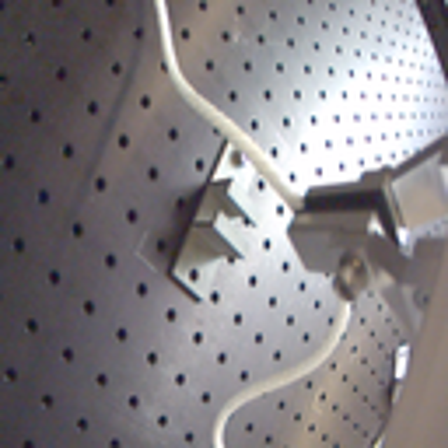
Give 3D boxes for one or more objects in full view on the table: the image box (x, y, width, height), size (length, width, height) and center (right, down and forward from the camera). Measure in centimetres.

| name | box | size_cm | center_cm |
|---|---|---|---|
| metal bracket | [172, 144, 87, 157] | [7.9, 4.1, 2.9] | [0.3, 0.1, 24.2] |

